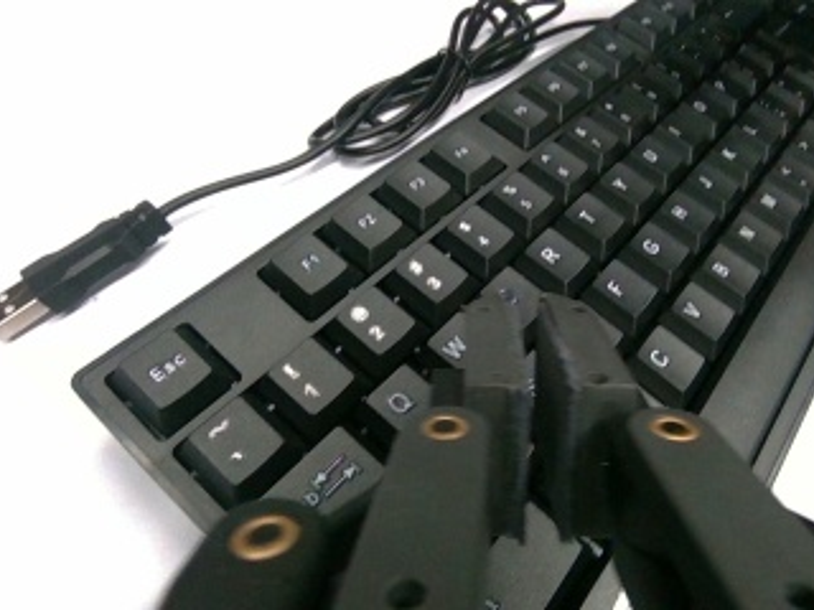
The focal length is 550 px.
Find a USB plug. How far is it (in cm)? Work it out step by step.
Pixel: (69, 273)
Endpoints: (61, 249), (88, 295)
Size in pixels = sqrt((88 - 61)^2 + (295 - 249)^2) = 53 px
Physical size ≈ 1.3 cm
Depth = focal length * physical size / size in pixels = 550 * 1.3 / 53 = 13.5 cm
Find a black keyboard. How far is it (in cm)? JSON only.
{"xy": [667, 184], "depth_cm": 17.2}
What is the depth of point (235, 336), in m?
0.12
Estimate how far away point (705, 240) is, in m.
0.16
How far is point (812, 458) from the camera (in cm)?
14.5
